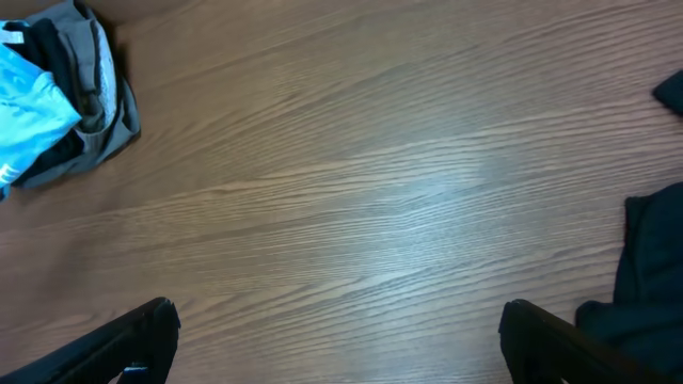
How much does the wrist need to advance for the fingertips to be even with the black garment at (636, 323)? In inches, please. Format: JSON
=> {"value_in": 7.4}
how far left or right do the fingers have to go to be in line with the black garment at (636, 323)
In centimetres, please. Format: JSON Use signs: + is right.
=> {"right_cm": 29.6}
